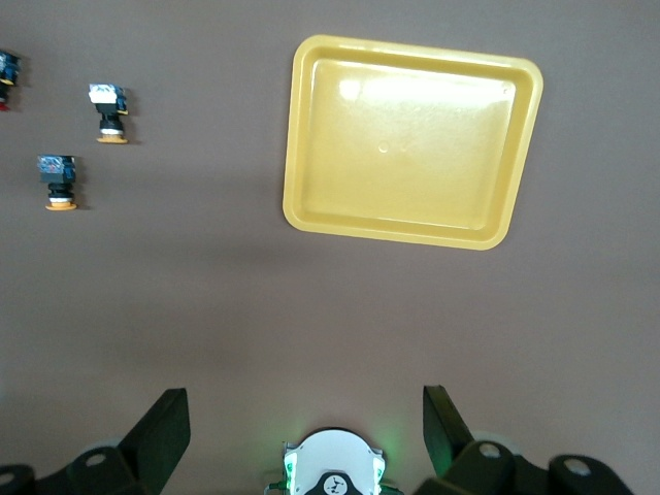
The spot at pixel [535, 86] is at a depth of 20.7 inches.
The actual distance between the spot at pixel [411, 206] and the spot at pixel [535, 86] is close to 9.0 inches.
The spot at pixel [298, 299] lies at roughly 25.6 inches from the camera.
